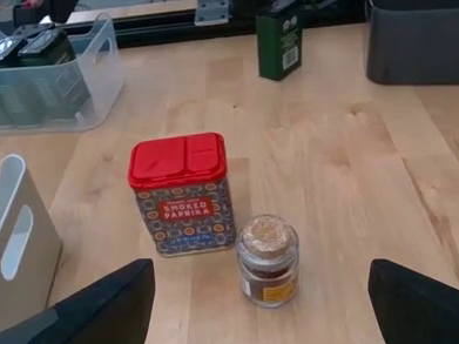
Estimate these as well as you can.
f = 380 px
**Question:** Camera-to-round jar range? Round it. Use a full sentence.
**Answer:** Judging by eye, the round jar is 9 inches from the camera.

**Question:** The red-capped paprika tin — how long is it? Round it. Use a full sentence.
**Answer:** The physical length of the red-capped paprika tin comes to roughly 4 inches.

**Question:** With the gripper opened to 0.6 inches, will the round jar fit between the fingers? Write 1 for yes and 0 for no.
**Answer:** 0

